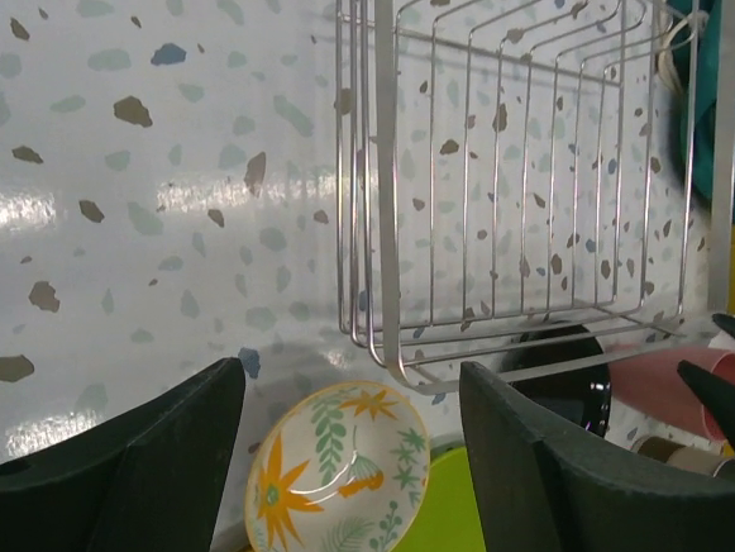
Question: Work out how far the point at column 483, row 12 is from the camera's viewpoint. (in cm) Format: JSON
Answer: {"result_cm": 38.6}

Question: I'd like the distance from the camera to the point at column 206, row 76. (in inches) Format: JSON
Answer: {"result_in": 11.4}

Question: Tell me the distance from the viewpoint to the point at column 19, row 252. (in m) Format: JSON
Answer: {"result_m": 0.251}

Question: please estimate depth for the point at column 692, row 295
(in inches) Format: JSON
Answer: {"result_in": 21.9}

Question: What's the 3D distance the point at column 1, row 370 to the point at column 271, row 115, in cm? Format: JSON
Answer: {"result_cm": 20.3}

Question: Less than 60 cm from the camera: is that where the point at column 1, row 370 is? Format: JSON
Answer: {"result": true}

